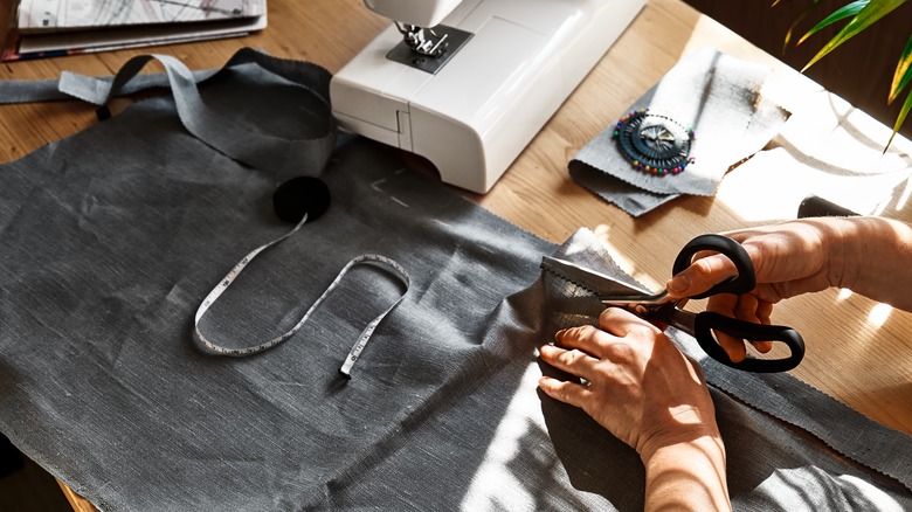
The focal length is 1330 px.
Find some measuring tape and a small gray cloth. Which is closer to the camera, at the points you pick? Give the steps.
Measuring tape: pixel (305, 317), depth ≈ 119.7 cm
Small gray cloth: pixel (693, 106), depth ≈ 132.6 cm
Compare the depths: 119.7 < 132.6
Closer: measuring tape
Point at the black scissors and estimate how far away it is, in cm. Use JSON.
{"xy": [696, 319], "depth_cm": 108.0}
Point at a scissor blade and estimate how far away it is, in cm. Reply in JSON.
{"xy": [596, 282], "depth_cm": 114.9}
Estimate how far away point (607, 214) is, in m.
1.265
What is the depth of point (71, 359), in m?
1.178
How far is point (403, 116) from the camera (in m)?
1.284
